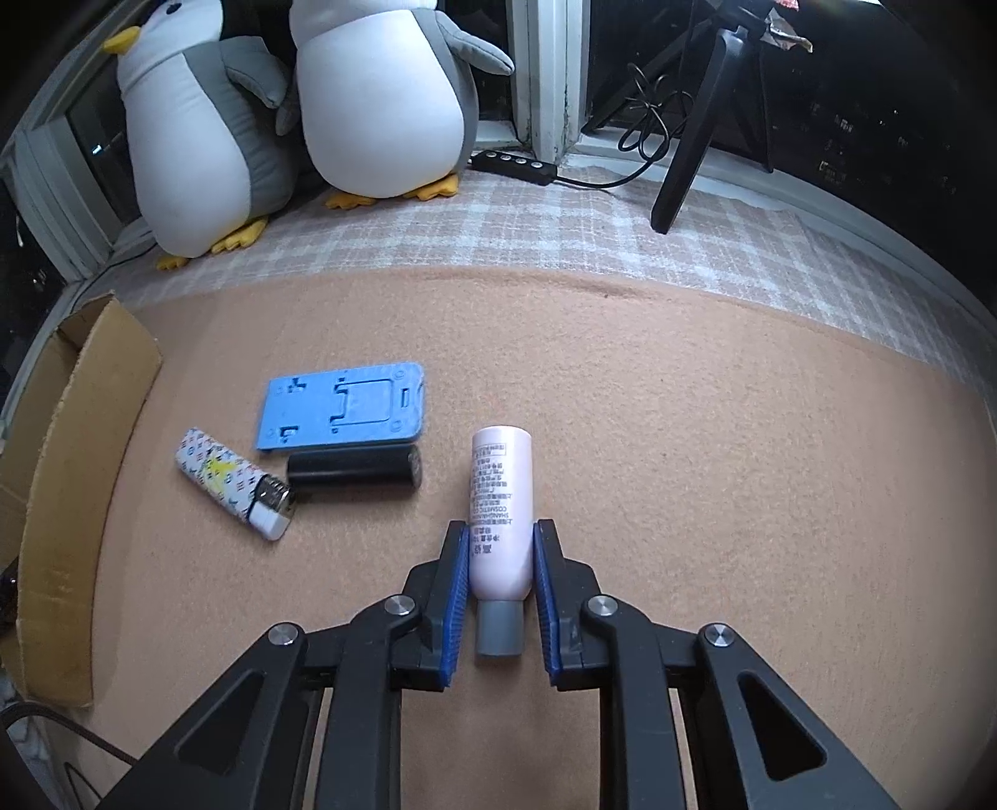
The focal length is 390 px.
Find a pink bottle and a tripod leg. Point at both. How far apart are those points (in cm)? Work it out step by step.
Pink bottle: at (500, 499), depth ≈ 11.5 cm
Tripod leg: at (692, 138), depth ≈ 15.9 cm
Gap across the image ≈ 23.0 cm
Depth gap = 15.9 − 11.5 = 4.4 cm
Total distance = √(gap across the image² + depth gap²) = √(23.0² + 4.4²) = 23.4 cm
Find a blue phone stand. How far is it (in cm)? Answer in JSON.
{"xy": [343, 409], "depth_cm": 15.1}
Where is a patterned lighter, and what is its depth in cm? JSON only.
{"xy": [234, 483], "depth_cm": 13.3}
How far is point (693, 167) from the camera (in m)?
0.173
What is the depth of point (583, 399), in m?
0.155
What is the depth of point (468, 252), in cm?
20.3
